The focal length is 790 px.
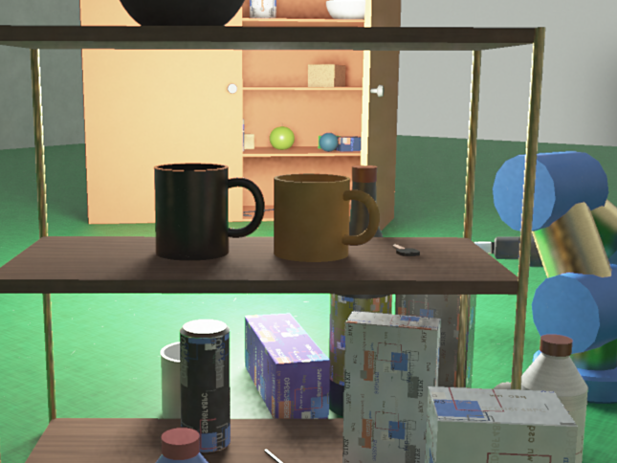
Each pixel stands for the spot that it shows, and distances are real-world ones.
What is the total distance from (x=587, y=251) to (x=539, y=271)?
697 mm

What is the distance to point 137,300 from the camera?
1.447m

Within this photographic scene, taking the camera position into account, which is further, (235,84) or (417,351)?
(235,84)

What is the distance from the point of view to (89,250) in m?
0.805

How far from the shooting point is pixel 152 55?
2130mm

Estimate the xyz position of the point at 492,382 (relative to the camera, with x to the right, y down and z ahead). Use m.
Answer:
(0.248, 0.204, 1.092)

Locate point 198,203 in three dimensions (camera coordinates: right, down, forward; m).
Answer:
(-0.105, -0.027, 0.756)

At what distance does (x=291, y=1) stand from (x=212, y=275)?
6.114 feet

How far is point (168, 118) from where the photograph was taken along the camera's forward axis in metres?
2.168

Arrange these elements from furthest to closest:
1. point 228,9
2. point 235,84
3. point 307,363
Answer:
point 235,84 → point 307,363 → point 228,9

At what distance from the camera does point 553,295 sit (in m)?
1.048

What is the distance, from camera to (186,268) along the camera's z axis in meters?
0.735

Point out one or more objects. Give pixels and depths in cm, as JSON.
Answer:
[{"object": "can", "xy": [206, 383], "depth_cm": 81.5}, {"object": "mug", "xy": [198, 210], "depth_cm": 75.8}, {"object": "box", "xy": [287, 367], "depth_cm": 93.5}]

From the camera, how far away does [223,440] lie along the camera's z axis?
0.838 metres

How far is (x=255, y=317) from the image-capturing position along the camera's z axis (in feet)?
3.639

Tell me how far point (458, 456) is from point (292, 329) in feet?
1.629

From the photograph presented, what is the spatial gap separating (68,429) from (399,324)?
0.400 m

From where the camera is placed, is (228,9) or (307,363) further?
(307,363)
